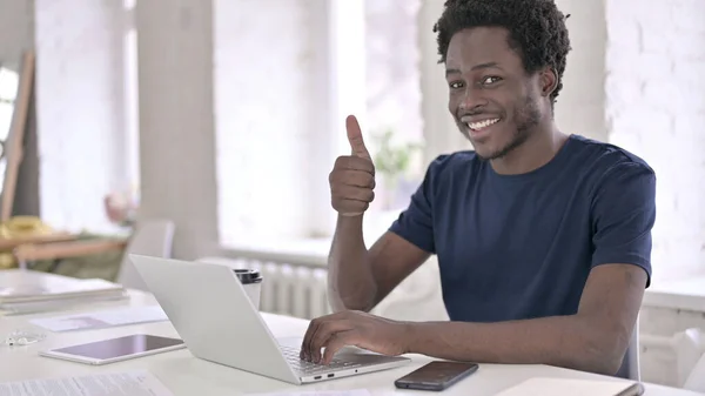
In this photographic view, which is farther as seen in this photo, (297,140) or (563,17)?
(297,140)

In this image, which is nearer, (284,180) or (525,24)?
(525,24)

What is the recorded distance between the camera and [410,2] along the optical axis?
2.92 meters

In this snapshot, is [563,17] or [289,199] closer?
[563,17]

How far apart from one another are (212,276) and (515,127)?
0.70 m

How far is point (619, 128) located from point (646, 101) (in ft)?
0.42

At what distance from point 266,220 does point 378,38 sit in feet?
2.67

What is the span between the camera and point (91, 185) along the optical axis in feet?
14.9

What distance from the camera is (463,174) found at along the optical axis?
5.74 feet

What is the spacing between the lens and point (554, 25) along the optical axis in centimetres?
159

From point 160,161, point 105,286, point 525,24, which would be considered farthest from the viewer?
point 160,161

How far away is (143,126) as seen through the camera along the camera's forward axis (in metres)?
3.59

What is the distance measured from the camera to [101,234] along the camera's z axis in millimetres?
3797

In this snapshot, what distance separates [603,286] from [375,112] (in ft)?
5.87

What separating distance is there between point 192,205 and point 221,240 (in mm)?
224

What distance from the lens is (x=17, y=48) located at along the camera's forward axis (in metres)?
4.56

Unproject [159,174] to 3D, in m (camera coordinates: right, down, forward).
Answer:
(-0.79, -0.10, 3.52)

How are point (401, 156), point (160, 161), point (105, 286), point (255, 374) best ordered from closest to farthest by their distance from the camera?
point (255, 374), point (105, 286), point (401, 156), point (160, 161)

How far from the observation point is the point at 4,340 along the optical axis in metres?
1.46

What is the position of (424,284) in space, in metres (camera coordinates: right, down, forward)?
(0.20, 0.24, 2.40)

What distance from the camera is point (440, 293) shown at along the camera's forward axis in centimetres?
236

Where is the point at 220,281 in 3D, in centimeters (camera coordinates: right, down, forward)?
(-16, 10, 107)

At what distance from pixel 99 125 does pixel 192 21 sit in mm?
1495
